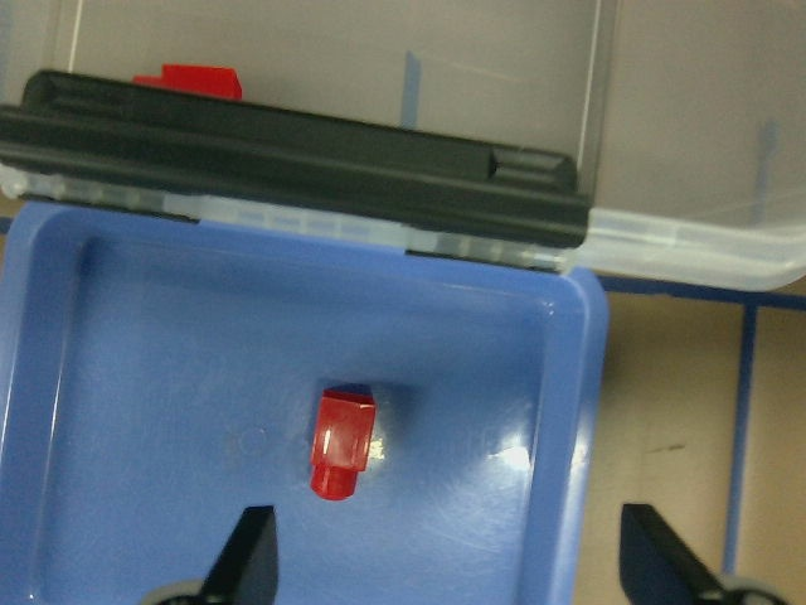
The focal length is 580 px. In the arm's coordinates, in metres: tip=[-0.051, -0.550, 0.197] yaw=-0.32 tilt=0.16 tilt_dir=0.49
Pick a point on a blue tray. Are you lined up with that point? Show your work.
Blue tray: at (171, 352)
Where the gripper would land: (392, 403)
Error right in the picture ≈ -0.128 m
Error up in the picture ≈ 0.033 m
Picture right, in the arm's axes = (cos(yaw), sin(yaw)) = (cos(-0.32), sin(-0.32)) = (0.949, -0.315)
Picture up, in the arm's axes = (-sin(yaw), cos(yaw)) = (0.315, 0.949)
Move = error right × picture right + error up × picture up = -0.128 × (0.949, -0.315) + 0.033 × (0.315, 0.949) = (-0.111, 0.072) m
New position = tip + move = (-0.051, -0.550) + (-0.111, 0.072) = (-0.162, -0.478) m
Length of the move = √((-0.111)² + 0.072²) = 0.132 m
Lined up (within 0.02 m)? 0.132 ≥ 0.02, so no
